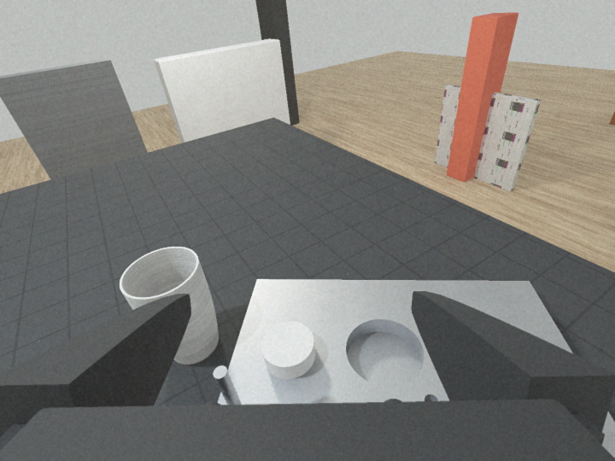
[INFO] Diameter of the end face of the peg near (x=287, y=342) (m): 0.032 m
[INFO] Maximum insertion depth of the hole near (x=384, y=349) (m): 0.013 m
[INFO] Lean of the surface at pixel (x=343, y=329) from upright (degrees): 90 deg
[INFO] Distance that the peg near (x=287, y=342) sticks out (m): 0.013 m
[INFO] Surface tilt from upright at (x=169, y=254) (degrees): 0 deg
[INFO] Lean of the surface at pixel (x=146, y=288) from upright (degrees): 2 deg
